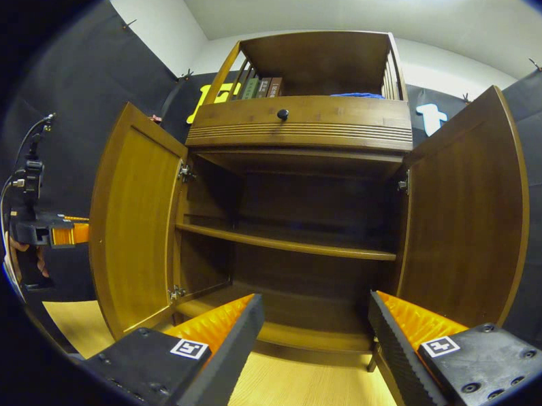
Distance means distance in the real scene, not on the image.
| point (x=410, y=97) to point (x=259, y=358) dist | 144.0 centimetres. |
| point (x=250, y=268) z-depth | 79.3 centimetres. |
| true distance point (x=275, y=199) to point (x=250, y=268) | 30.8 centimetres. |
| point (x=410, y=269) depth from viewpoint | 29.5 centimetres. |
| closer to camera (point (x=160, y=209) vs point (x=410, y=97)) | Point (x=160, y=209). |
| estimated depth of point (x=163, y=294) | 46.1 centimetres. |
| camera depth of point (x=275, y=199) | 77.7 centimetres. |
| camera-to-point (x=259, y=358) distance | 42.5 centimetres. |
